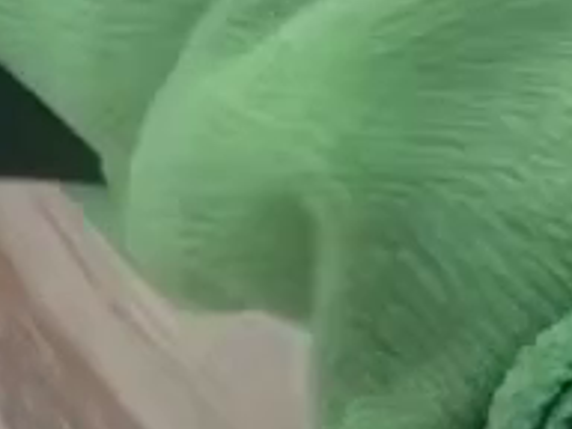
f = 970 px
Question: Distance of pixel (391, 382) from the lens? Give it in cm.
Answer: 10.7 cm.

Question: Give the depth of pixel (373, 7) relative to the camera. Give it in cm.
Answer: 11.2 cm.

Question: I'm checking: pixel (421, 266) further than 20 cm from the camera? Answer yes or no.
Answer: No.

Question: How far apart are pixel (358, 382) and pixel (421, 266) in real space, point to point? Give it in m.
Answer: 0.017 m.

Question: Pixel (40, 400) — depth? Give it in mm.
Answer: 320 mm.

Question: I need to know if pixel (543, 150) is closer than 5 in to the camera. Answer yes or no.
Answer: Yes.

